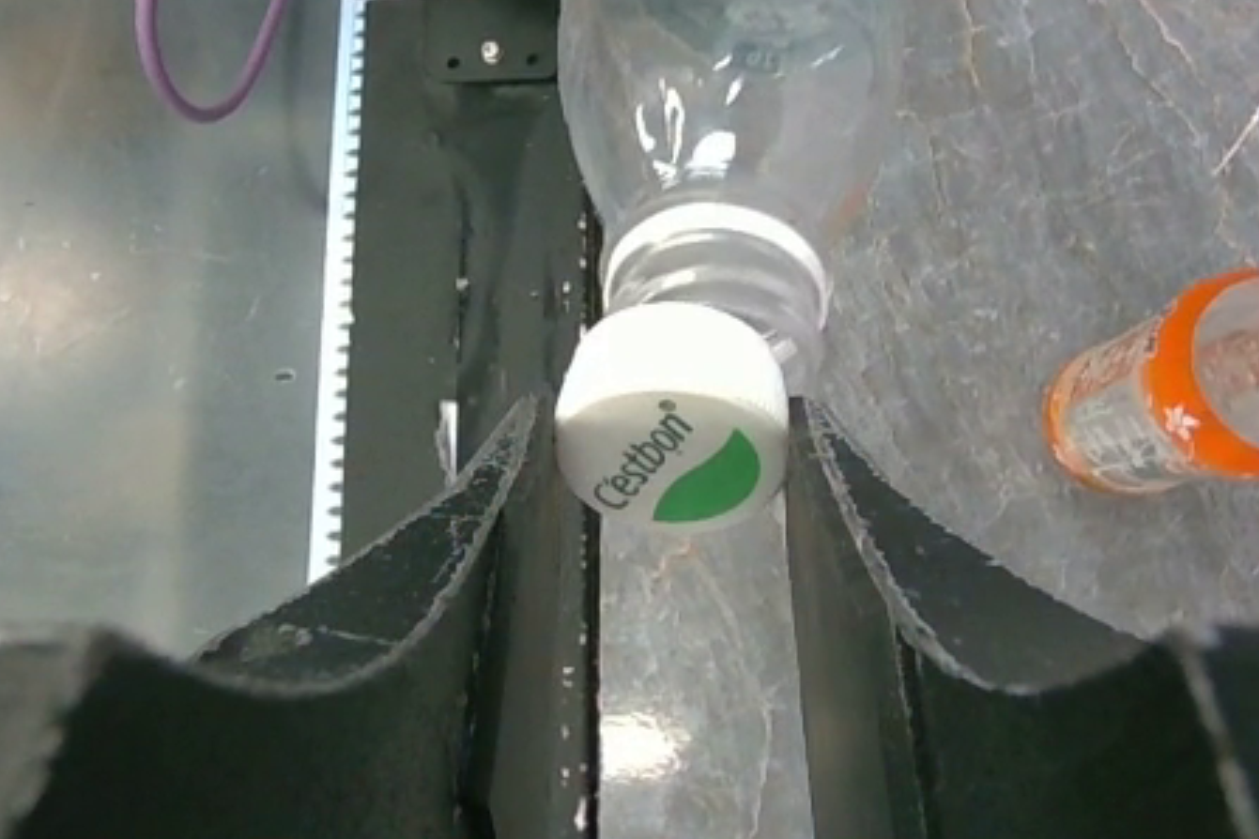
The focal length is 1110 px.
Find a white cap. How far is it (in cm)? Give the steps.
Pixel: (671, 418)
Endpoints: (556, 418), (787, 418)
Size in the image = 787 − 556 = 231 px
Actual size ≈ 2.8 cm
Distance = focal length × actual size ÷ size in the image = 1110 × 2.8 ÷ 231 = 13.5 cm
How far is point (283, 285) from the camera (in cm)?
53.5
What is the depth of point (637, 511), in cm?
14.3
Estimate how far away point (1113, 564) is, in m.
0.48
